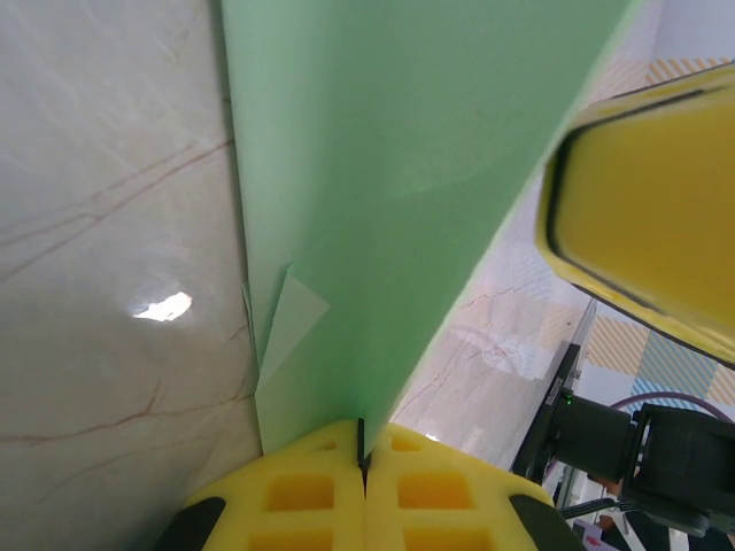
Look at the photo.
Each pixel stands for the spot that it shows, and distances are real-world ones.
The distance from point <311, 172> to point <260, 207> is 0.9 centimeters.
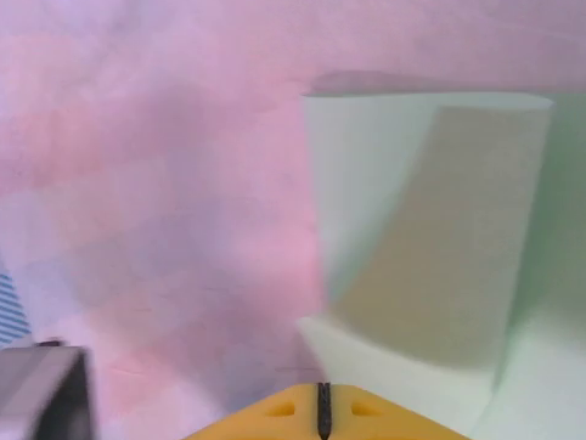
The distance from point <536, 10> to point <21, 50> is 27.6 centimeters.
